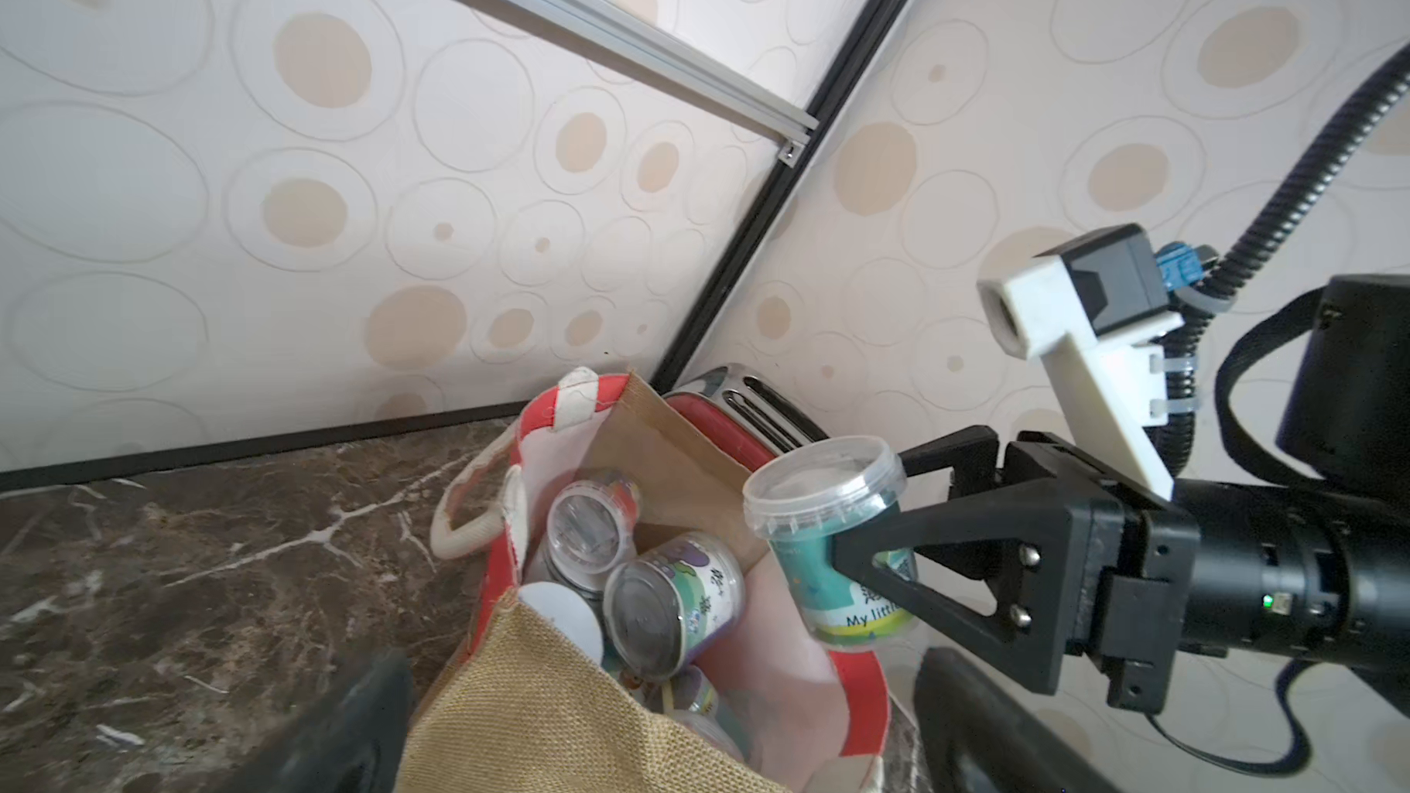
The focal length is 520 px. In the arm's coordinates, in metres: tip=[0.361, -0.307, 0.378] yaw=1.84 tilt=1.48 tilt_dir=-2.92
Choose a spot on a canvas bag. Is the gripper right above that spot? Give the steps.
Canvas bag: at (567, 750)
Spot straight below the gripper: below the picture
Gap right in the picture ≈ 0.039 m
Gap up in the picture ≈ 0.065 m
Picture right, in the arm's axes = (cos(yaw), sin(yaw)) = (cos(1.84), sin(1.84)) = (-0.266, 0.964)
Picture up, in the arm's axes = (-sin(yaw), cos(yaw)) = (-0.964, -0.266)
Move = gap right × picture right + gap up × picture up = 0.039 × (-0.266, 0.964) + 0.065 × (-0.964, -0.266) = (-0.073, 0.020) m
Target = tip + move = (0.361, -0.307) + (-0.073, 0.020) = (0.288, -0.287) m
Distance to move = √((-0.073)² + 0.020²) = 0.076 m
Lined up (within 0.02 m)? 0.076 ≥ 0.02, so no
